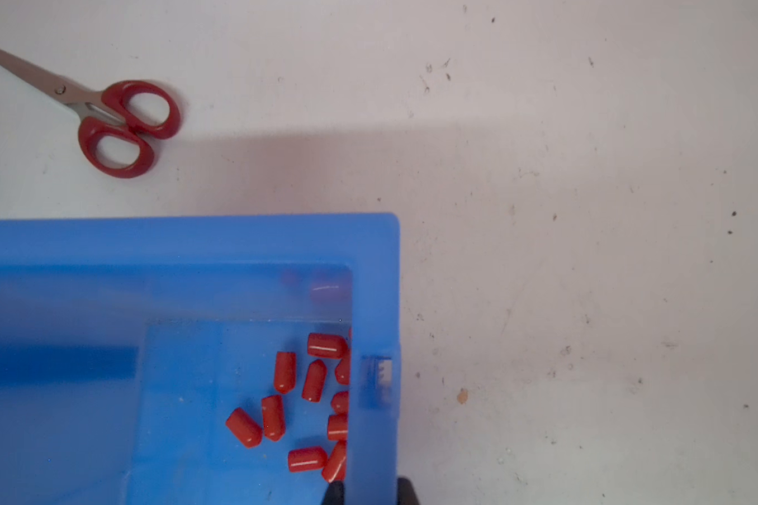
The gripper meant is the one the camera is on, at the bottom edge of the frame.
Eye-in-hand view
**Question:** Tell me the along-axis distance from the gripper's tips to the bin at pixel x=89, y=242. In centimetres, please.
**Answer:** 3.6 centimetres more.

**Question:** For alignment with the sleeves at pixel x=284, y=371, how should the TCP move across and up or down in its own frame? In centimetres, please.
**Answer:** Shift 4.9 centimetres to the left and 4.0 centimetres down.

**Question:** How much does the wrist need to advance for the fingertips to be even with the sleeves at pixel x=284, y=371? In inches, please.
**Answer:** Roughly 3.8 inches.

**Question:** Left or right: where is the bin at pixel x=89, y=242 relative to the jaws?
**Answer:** Left for the bin at pixel x=89, y=242.

